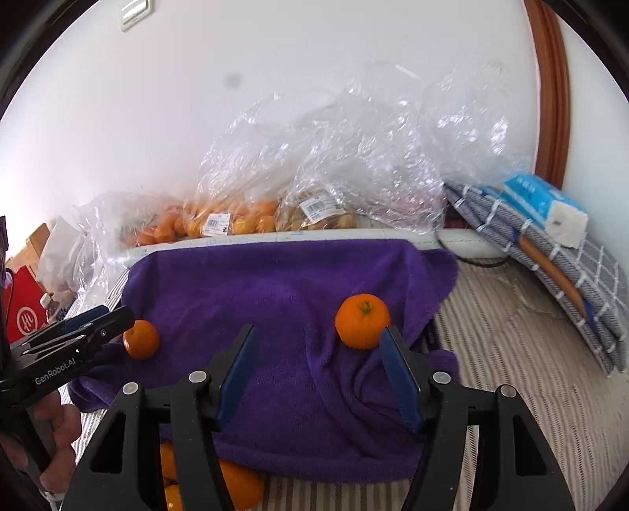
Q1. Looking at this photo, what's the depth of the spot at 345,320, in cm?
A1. 17.9 cm.

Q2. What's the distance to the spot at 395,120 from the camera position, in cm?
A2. 23.1 cm.

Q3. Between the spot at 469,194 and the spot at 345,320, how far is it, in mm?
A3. 208 mm.

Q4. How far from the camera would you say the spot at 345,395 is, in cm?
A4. 15.2 cm.

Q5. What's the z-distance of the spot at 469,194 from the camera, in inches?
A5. 9.3 in.

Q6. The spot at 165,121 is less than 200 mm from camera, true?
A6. No.

